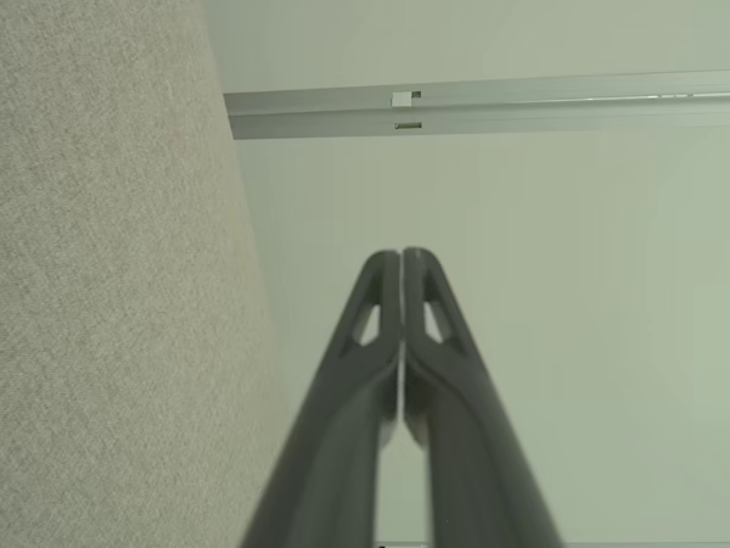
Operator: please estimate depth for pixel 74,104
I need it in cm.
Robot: The depth is 23.5 centimeters.
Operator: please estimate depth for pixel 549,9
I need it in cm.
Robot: The depth is 62.9 centimeters.
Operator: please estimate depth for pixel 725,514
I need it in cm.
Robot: The depth is 110.7 centimeters.
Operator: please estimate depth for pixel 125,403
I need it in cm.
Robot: The depth is 27.5 centimeters.
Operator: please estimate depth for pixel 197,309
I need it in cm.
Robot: The depth is 35.7 centimeters.
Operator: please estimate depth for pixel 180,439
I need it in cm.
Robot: The depth is 33.1 centimeters.
